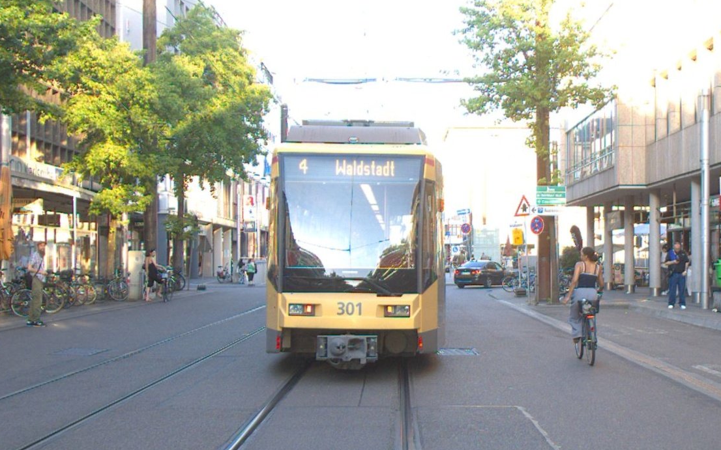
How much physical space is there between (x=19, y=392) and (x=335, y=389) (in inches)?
150

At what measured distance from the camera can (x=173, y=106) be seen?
34994 millimetres

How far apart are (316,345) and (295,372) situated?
0.92 metres

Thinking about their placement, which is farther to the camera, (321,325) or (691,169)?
(691,169)

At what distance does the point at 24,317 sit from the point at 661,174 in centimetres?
2072

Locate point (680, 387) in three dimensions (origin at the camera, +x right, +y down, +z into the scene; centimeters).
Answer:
(403, 196, 1297)

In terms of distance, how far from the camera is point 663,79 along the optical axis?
3588 cm

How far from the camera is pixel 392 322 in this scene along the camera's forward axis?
1294 centimetres

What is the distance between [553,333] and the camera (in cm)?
2223

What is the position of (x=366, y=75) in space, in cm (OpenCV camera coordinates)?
(21, -500, 3729)

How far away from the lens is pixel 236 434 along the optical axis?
31.2ft

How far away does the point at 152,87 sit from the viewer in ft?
112

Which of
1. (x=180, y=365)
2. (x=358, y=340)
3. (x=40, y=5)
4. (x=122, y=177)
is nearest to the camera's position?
(x=358, y=340)

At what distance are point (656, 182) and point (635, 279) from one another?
53.9ft

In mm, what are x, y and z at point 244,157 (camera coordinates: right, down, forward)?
(-4953, -2743, 46115)

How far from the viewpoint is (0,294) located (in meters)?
26.7

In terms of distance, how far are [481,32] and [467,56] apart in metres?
0.94

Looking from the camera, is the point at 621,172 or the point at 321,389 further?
the point at 621,172

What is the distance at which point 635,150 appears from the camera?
124 feet

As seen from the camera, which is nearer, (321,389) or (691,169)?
(321,389)

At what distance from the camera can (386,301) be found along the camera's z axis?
13033 millimetres

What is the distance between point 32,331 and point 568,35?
2150 centimetres

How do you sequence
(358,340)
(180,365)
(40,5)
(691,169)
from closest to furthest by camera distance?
(358,340)
(180,365)
(40,5)
(691,169)
